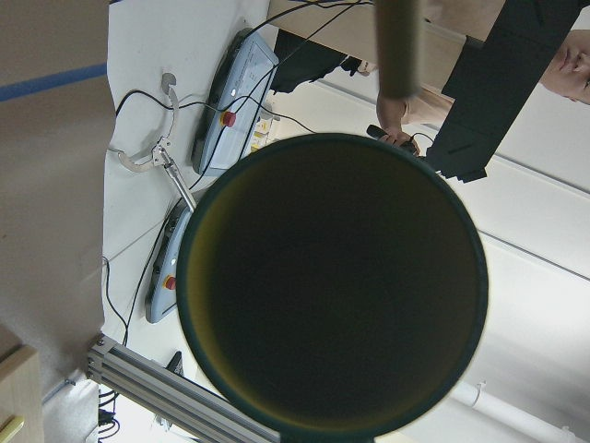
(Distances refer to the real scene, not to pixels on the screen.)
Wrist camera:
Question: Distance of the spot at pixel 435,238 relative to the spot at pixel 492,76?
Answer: Roughly 81.4 cm.

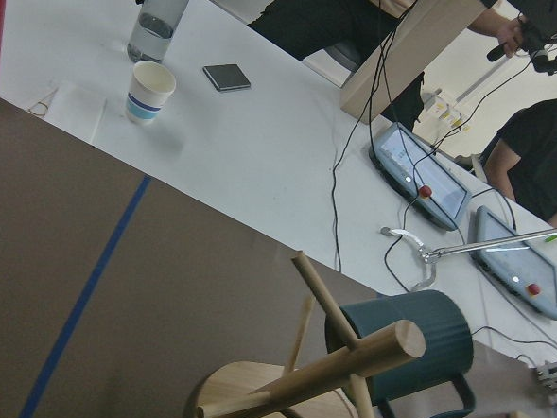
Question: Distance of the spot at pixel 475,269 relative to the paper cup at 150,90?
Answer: Roughly 86.6 cm.

